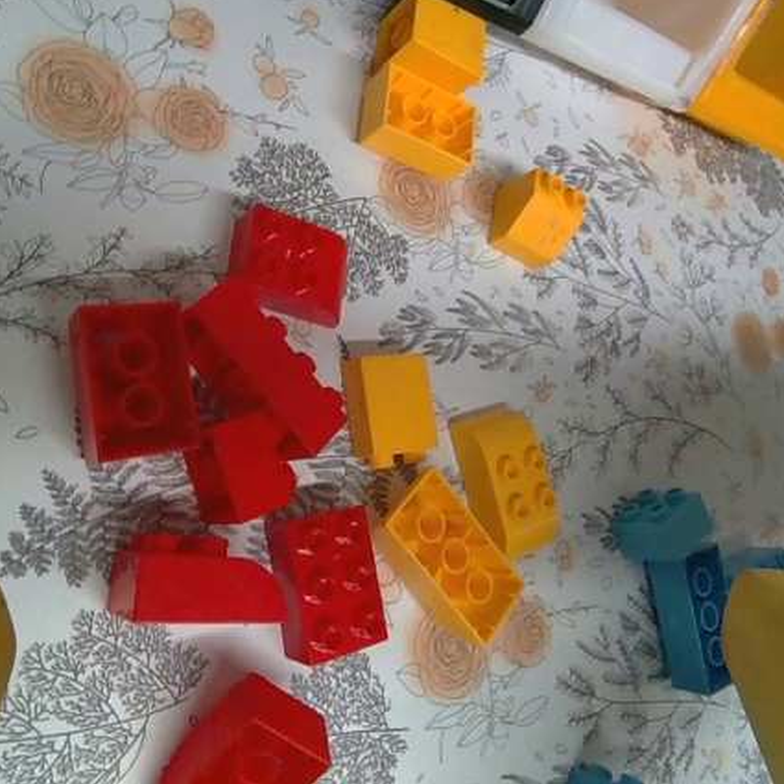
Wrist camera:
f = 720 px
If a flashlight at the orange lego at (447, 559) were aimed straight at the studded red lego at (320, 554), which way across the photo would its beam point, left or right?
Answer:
left
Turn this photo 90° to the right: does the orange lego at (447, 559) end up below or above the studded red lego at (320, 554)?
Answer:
below
